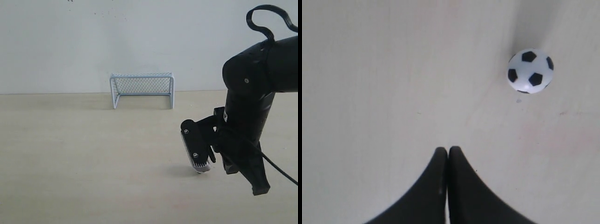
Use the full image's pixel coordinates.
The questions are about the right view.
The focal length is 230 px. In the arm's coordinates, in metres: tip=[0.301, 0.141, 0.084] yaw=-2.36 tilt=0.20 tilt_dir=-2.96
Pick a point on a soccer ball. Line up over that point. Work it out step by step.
Soccer ball: at (529, 72)
Spot straight below the gripper: (431, 91)
Error right in the image ~ 0.069 m
Error up in the image ~ 0.029 m
Image right, in the arm's axes = (cos(yaw), sin(yaw)) = (cos(-2.36), sin(-2.36)) = (-0.710, -0.704)
Image up, in the arm's axes = (-sin(yaw), cos(yaw)) = (0.704, -0.710)
Move = error right * image right + error up * image up = 0.069 * (-0.710, -0.704) + 0.029 * (0.704, -0.710) = (-0.029, -0.069) m
Target = tip + move = (0.301, 0.141) + (-0.029, -0.069) = (0.272, 0.072) m
Distance to move = sqrt((-0.029)**2 + (-0.069)**2) = 0.075 m
Lined up already (within 0.02 m)? 0.075 >= 0.02, so no
